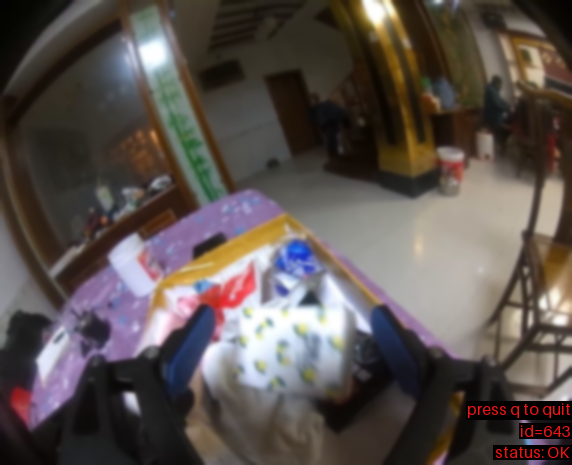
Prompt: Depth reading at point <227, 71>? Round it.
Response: Roughly 3.2 metres from the viewpoint.

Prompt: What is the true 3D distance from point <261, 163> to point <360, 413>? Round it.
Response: roughly 4.7 metres

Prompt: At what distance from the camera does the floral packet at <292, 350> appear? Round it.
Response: I'd estimate 0.1 metres.

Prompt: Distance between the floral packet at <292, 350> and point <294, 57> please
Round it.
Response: My estimate is 5.4 metres.

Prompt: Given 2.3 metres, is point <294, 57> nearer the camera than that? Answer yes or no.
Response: no

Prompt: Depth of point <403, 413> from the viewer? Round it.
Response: Approximately 0.1 metres.

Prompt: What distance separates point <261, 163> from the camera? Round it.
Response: Maybe 4.3 metres.

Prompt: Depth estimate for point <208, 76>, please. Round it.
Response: Around 3.1 metres.

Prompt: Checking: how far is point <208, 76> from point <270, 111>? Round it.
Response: Straight line: 1.5 metres.

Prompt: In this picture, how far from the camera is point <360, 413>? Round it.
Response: 0.1 metres.

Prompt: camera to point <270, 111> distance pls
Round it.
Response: Estimated at 4.0 metres.

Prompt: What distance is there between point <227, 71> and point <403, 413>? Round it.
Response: Just about 5.0 metres.

